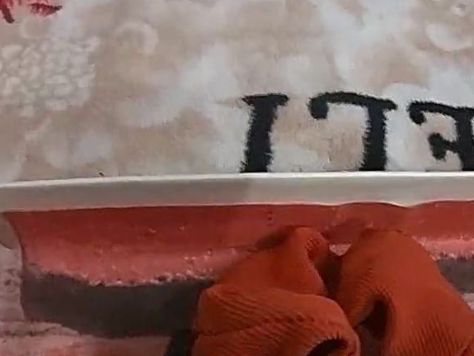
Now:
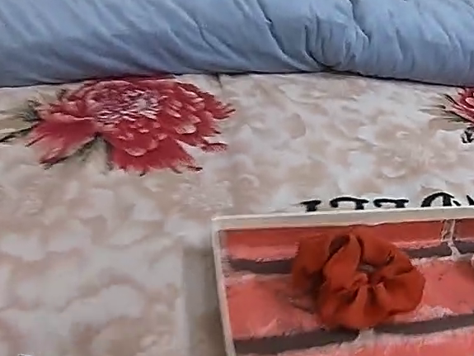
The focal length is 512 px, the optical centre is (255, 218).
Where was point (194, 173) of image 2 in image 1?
[41, 21]
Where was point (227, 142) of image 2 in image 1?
out of view
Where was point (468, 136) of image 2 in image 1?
out of view
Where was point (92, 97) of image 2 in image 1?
out of view
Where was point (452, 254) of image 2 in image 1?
out of view
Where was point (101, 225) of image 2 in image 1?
out of view
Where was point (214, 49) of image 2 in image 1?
out of view
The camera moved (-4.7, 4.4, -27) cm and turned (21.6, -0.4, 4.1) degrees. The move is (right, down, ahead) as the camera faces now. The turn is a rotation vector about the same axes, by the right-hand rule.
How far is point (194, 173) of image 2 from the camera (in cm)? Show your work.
In image 1: (41, 21)
Lens distortion: too large to triangulate
Estimated depth ≈ 51.3 cm
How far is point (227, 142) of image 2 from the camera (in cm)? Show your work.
In image 1: out of view, so can't triangulate
Estimated depth ≈ 57.2 cm
